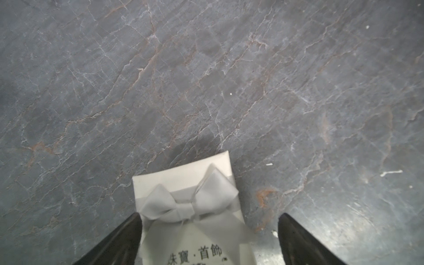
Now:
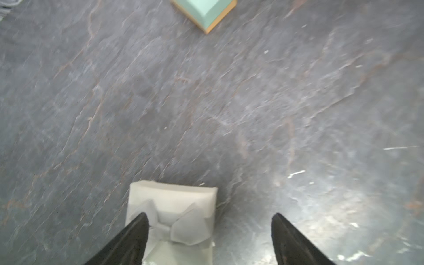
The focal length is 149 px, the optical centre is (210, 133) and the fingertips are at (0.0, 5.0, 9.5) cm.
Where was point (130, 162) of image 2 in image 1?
[184, 125]
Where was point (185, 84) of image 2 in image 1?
[261, 48]
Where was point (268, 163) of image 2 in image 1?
[356, 155]
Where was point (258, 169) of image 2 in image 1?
[343, 159]
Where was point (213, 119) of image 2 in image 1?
[291, 93]
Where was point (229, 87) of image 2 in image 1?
[316, 60]
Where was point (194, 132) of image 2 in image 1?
[267, 105]
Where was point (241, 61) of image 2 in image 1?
[335, 32]
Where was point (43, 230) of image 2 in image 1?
[72, 182]
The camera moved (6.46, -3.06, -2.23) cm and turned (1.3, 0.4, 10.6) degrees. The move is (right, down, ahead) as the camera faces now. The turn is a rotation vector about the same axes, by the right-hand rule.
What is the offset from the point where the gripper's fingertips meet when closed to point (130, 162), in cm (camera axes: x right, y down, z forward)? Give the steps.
Match in image 1: (184, 125)
Lens distortion: small
With the camera's turn undone = (184, 125) rotated by (-1.3, -0.4, -10.6) degrees = (182, 133)
Shift in x = 182 - 130 = 52 px
Pixels from centre = 182 - 210 = -28 px
Depth = (focal length × move right - pixels from centre × move ahead) / shift = (149 × 6.46 - (-28) × (-2.23)) / 52 = (962.54 - 62.44) / 52 = 900.1 / 52 = 17.3 cm
Right of the camera ≈ -9.3 cm
Down from the camera ≈ 3.2 cm
From the fingertips = (right, down, depth) - fingertips = (-9.3, 3.2, 17.3) - (0.0, 5.0, 9.5) = (-9.3, -1.8, 7.8) cm
Is that point where the fingertips would close? no
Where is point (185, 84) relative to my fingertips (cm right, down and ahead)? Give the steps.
Match in image 1: (261, 48)
Lens distortion: small
With the camera's turn undone = (261, 48) rotated by (-1.3, -0.4, -10.6) degrees = (243, 45)
Shift in x = 243 - 185 = 58 px
Pixels from centre = 243 - 210 = 33 px
Depth = (focal length × move right - pixels from centre × move ahead) / shift = (149 × 6.46 - 33 × (-2.23)) / 58 = (962.54 - (-73.59)) / 58 = 1036.13 / 58 = 17.9 cm
Right of the camera ≈ -3.0 cm
Down from the camera ≈ -5.5 cm
From the fingertips = (right, down, depth) - fingertips = (-3.0, -5.5, 17.9) - (0.0, 5.0, 9.5) = (-3.0, -10.5, 8.4) cm
Is that point where the fingertips would close? no
